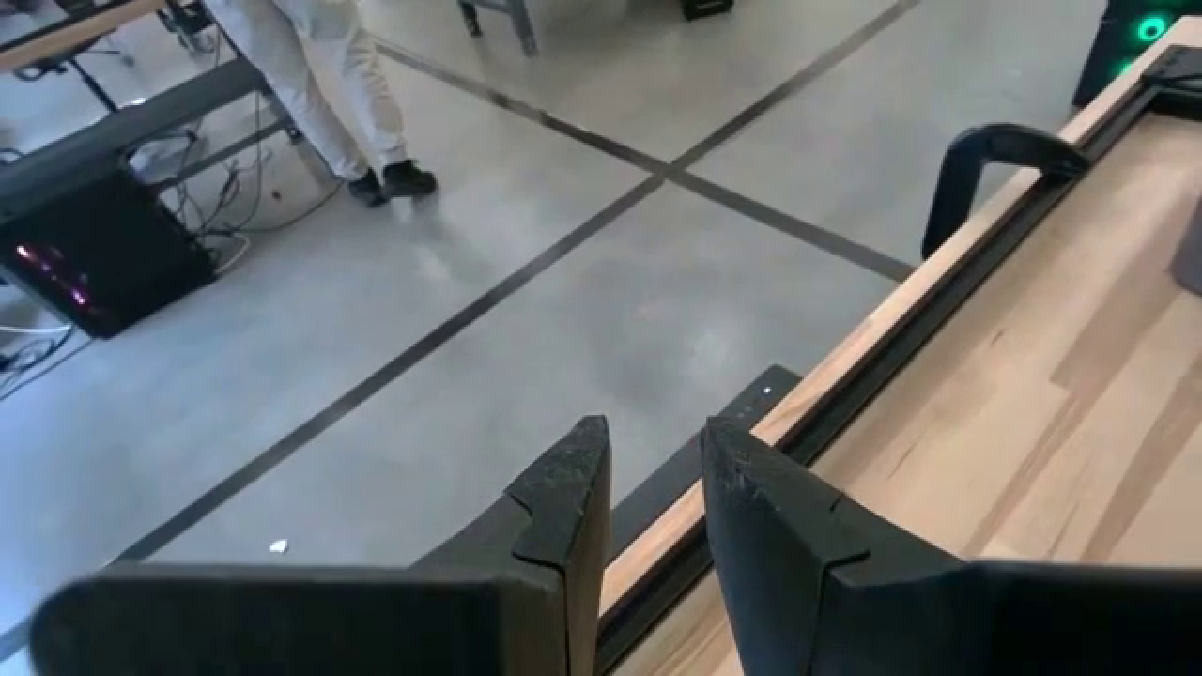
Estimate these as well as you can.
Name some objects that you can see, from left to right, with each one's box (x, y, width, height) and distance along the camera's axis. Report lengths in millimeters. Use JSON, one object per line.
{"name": "black computer tower", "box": [0, 156, 214, 182], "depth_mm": 2143}
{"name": "black cable", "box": [184, 163, 60, 75], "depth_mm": 2849}
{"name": "black metal rail", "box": [597, 47, 605, 625], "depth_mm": 517}
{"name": "black clamp", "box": [922, 124, 167, 135], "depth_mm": 512}

